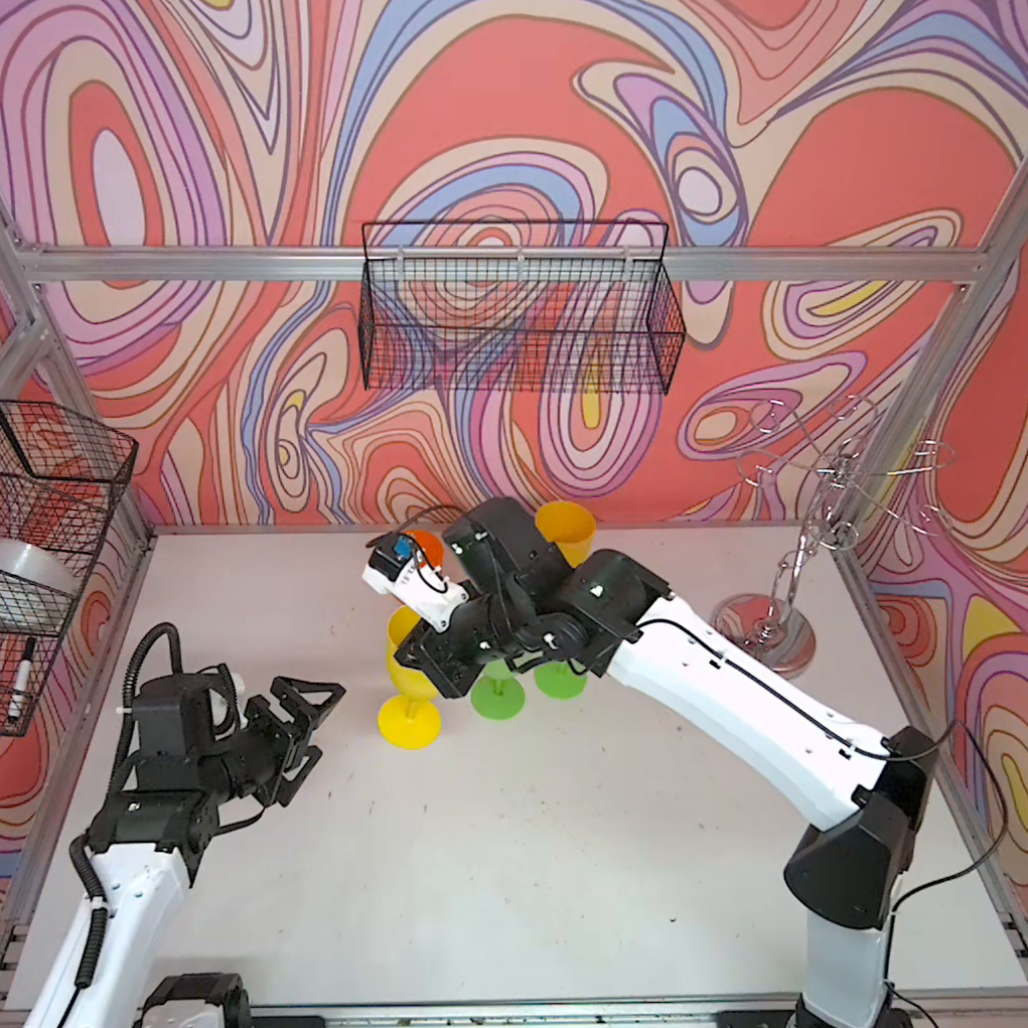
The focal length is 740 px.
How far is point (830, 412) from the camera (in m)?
1.125
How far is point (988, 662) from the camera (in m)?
0.944
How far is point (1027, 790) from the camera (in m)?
0.882
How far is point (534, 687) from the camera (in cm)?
103.6
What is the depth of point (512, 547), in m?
0.559
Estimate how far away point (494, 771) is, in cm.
95.6
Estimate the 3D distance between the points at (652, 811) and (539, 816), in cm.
14.6
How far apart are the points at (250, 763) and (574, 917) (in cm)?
41.7
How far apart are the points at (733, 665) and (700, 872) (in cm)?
49.0
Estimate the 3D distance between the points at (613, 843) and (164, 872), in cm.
54.8
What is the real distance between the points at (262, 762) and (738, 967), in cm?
57.1
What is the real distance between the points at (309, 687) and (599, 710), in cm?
43.2
